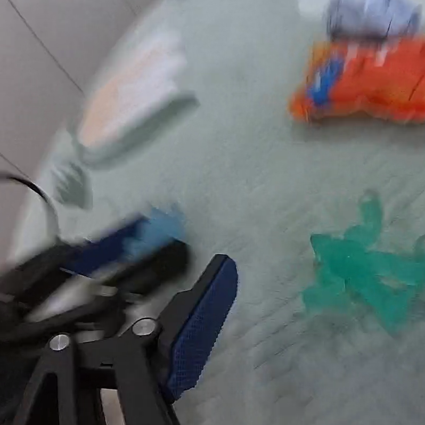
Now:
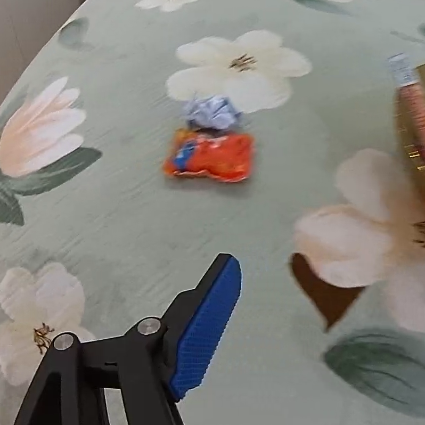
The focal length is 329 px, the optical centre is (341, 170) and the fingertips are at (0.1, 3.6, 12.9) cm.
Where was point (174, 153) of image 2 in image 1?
[307, 81]
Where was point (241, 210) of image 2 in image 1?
out of view
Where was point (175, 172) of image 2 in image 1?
[310, 112]
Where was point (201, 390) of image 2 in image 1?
out of view
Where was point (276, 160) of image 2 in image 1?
out of view
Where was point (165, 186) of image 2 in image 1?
[294, 137]
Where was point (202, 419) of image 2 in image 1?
out of view
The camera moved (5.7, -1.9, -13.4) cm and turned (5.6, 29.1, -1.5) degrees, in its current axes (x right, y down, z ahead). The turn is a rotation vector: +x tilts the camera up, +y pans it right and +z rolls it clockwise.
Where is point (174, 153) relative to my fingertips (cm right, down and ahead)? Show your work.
In image 1: (307, 81)
Lens distortion: too large to triangulate
Depth: about 28.9 cm
Right of the camera: about -16.2 cm
Down from the camera: about -1.7 cm
From the fingertips = (right, down, depth) - fingertips = (-16.2, -1.7, 28.9) - (0.1, 3.6, 12.9) = (-16.3, -5.3, 16.0) cm
Is that point where the fingertips would close? no
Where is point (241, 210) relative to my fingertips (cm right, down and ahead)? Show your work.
In image 1: out of view, so can't triangulate
Depth: about 27.8 cm
Right of the camera: about -8.8 cm
Down from the camera: about 3.5 cm
From the fingertips = (right, down, depth) - fingertips = (-8.8, 3.5, 27.8) - (0.1, 3.6, 12.9) = (-8.9, -0.1, 14.9) cm
Is that point where the fingertips would close? no
